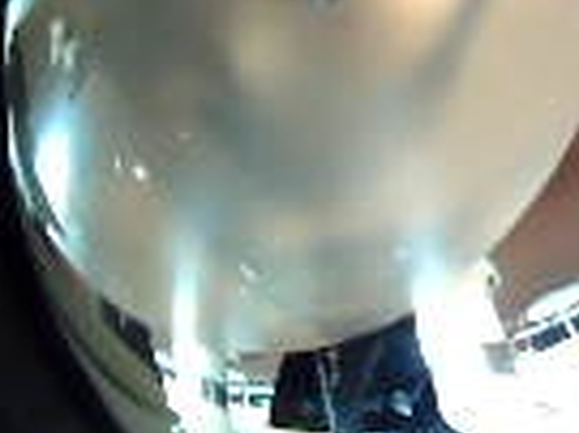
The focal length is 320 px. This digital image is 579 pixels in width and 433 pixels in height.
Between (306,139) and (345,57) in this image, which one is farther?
(306,139)

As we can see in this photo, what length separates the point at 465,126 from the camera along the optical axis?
0.541 feet

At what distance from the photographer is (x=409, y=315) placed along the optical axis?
15.53 inches

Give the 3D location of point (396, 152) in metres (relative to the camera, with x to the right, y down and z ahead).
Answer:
(0.058, -0.035, 0.190)

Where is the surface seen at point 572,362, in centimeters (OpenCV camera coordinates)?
(224.8, 173.1, 256.5)

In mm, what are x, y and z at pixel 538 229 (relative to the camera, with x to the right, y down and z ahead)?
(1217, 160, 1476)

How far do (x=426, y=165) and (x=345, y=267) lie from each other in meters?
0.131

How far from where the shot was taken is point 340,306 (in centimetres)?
35.8

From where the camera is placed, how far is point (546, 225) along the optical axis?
143.7 cm

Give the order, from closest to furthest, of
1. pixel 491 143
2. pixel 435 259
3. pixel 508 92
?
1. pixel 508 92
2. pixel 491 143
3. pixel 435 259

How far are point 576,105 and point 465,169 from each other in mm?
84

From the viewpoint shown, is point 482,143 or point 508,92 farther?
point 482,143

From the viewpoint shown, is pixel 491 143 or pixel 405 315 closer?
pixel 491 143

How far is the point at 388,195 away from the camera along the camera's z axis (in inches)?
8.62

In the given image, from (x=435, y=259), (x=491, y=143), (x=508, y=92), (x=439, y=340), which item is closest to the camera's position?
(x=508, y=92)

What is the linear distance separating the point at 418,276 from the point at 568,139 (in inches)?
7.24

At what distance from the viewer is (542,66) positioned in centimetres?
12.2

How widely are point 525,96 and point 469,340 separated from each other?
0.292 m

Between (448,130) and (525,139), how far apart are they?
5.2 cm

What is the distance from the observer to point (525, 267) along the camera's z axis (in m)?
1.808

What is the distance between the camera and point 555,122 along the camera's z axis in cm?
14.8

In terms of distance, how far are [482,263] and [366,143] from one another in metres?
0.290

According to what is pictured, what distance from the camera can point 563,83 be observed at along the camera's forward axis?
126 millimetres
